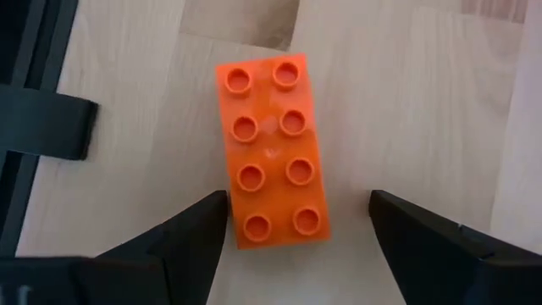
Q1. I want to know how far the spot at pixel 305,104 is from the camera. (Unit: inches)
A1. 3.8

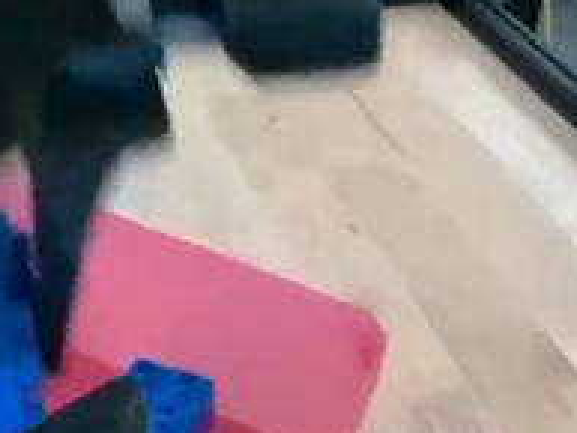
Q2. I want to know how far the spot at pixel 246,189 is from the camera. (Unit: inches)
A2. 19.3

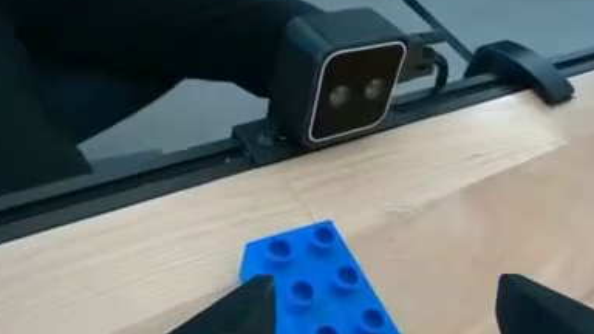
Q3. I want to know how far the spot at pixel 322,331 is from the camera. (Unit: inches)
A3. 5.9

